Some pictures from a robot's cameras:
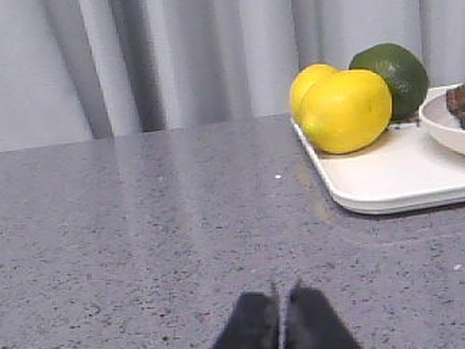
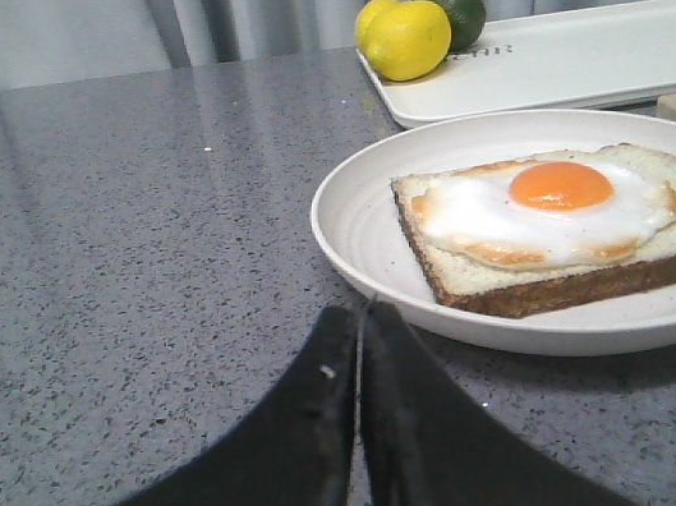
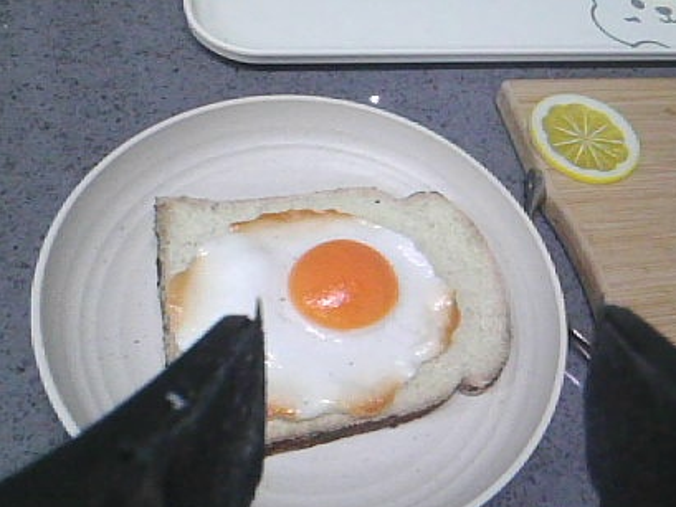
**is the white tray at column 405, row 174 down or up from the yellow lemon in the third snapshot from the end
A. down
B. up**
A. down

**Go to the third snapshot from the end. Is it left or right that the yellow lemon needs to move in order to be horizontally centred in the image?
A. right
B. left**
B. left

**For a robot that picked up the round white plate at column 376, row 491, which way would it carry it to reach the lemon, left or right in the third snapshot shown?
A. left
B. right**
B. right

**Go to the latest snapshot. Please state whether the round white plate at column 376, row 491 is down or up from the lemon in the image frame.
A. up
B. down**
B. down

